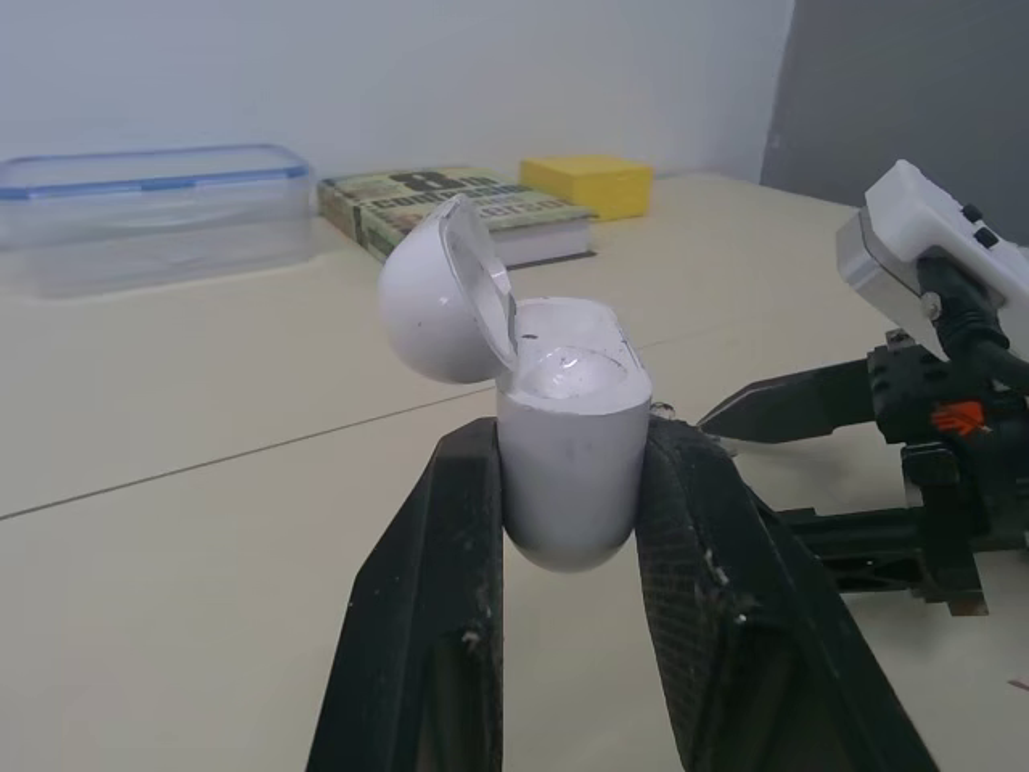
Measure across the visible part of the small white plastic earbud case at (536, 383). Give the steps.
True size ≈ 4.9 cm
Edge pixels: (432, 214), (629, 533)
Size in pixels = √((629 − 432)² + (533 − 214)²) = 375 px
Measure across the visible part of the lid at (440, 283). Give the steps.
True size ≈ 2.1 cm
Edge pixels: (420, 226), (475, 382)
Size in pixels = √((475 − 420)² + (382 − 226)²) = 165 px
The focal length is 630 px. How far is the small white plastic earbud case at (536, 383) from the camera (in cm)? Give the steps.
Depth = focal length × true size ÷ size in pixels = 630 × 4.9 ÷ 375 = 8.2 cm
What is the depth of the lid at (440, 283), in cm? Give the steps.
Depth = focal length × true size ÷ size in pixels = 630 × 2.1 ÷ 165 = 8.0 cm
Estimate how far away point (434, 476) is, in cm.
7.6
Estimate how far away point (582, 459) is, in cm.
7.9
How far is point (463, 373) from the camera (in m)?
0.081
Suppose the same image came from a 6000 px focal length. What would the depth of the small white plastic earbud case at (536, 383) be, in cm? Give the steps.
Depth = focal length × true size ÷ size in pixels = 6000 × 4.9 ÷ 375 = 78.4 cm
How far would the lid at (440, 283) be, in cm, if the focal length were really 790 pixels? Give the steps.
Depth = focal length × true size ÷ size in pixels = 790 × 2.1 ÷ 165 = 10.1 cm
